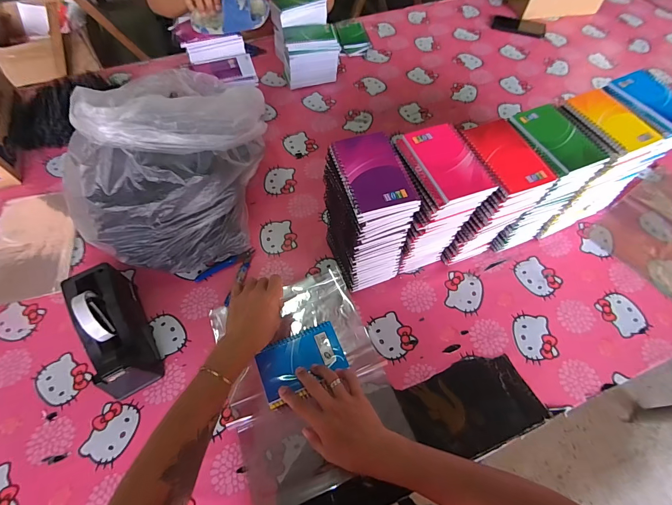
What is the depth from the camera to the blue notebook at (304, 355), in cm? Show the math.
Opposite edges: (261, 382), (342, 346)
Real span across the line of sight ≈ 13.9 cm
Span in pixels = √((342 - 261)² + (382 - 346)²) = 89 px
Focal length ≈ 340 px
Distance = focal length · real span / span in pixels = 340 · 13.9 / 89 = 53.1 cm
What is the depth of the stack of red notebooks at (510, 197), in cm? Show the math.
Opposite edges: (442, 259), (545, 162)
Real span across the line of sight ≈ 25.0 cm
Span in pixels = √((545 - 442)² + (259 - 162)²) = 141 px
Distance = focal length · real span / span in pixels = 340 · 25.0 / 141 = 60.3 cm
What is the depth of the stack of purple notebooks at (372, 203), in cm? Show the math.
Opposite edges: (367, 134), (379, 283)
Real span across the line of sight ≈ 25.0 cm
Span in pixels = √((379 - 367)² + (283 - 134)²) = 149 px
Distance = focal length · real span / span in pixels = 340 · 25.0 / 149 = 57.0 cm
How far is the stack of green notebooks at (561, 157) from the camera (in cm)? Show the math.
Opposite edges: (594, 139), (490, 248)
Real span across the line of sight ≈ 27.6 cm
Span in pixels = √((594 - 490)² + (248 - 139)²) = 151 px
Distance = focal length · real span / span in pixels = 340 · 27.6 / 151 = 62.1 cm
